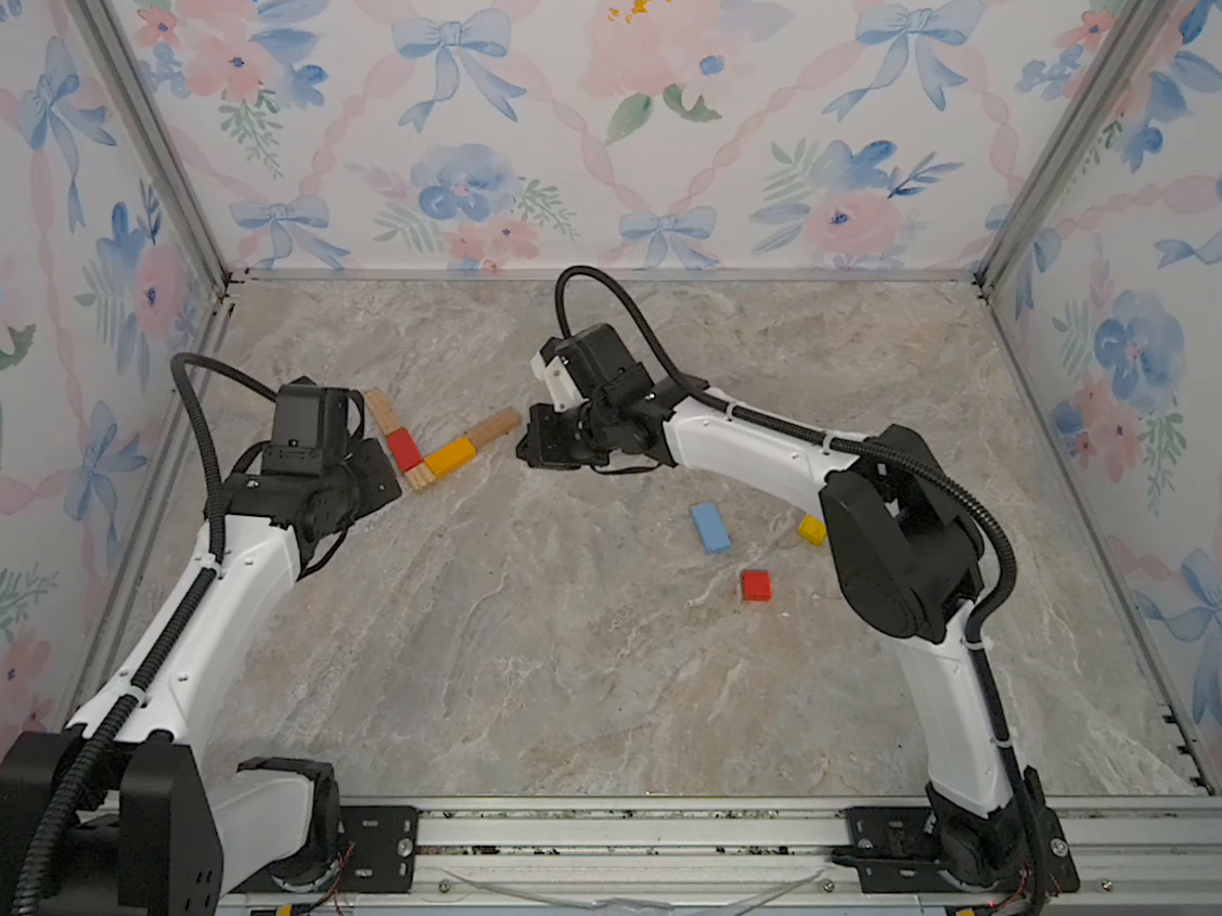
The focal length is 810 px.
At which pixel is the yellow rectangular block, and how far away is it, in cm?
(452, 455), 102.7 cm
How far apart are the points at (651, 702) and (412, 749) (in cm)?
24.9
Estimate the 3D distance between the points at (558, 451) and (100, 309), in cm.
58.3
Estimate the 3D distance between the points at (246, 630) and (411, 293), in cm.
74.4
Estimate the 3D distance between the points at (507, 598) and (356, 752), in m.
0.218
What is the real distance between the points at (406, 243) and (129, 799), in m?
0.919
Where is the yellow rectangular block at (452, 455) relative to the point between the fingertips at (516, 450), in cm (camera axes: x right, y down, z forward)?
-8.5, 1.4, 6.7
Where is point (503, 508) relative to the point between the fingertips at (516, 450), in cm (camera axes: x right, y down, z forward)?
-1.7, 7.5, 2.8
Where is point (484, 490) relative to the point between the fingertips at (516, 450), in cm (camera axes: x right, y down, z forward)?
-4.3, 5.5, 4.4
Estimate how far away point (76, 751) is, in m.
0.416
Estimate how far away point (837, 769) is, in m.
0.808
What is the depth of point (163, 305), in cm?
112.9
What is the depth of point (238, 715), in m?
0.837
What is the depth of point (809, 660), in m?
0.877
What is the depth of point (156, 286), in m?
1.109
